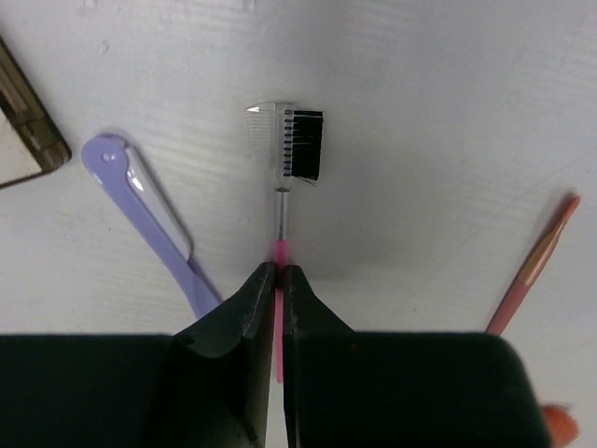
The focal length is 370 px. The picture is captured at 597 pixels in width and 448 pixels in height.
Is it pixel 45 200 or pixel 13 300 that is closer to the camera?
pixel 45 200

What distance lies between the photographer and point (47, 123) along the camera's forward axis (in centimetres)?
11.6

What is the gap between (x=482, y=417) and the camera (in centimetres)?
2.9

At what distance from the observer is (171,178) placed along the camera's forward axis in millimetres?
129

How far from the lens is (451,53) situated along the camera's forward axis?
0.107 metres

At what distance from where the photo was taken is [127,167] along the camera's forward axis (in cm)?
12.3

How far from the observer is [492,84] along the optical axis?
0.366 feet

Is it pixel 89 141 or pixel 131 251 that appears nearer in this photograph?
pixel 89 141

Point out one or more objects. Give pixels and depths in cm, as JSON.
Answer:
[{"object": "pink-brown stick", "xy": [536, 266], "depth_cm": 14.4}, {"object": "comb-brush stick", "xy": [297, 142], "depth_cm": 11.9}, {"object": "purple stick", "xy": [154, 210], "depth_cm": 13.3}, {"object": "flat brown case", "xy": [28, 131], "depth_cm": 11.0}]

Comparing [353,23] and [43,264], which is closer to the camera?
[353,23]

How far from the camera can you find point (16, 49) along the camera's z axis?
0.108m

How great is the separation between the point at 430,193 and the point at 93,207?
0.123 m

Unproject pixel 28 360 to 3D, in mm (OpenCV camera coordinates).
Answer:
(-24, 12, 32)

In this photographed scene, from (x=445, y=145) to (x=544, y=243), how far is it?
60 millimetres

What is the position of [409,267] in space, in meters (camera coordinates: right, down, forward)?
(0.046, 0.015, 0.147)

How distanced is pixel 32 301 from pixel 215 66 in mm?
131

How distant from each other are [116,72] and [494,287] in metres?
0.162

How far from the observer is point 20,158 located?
11.3 cm
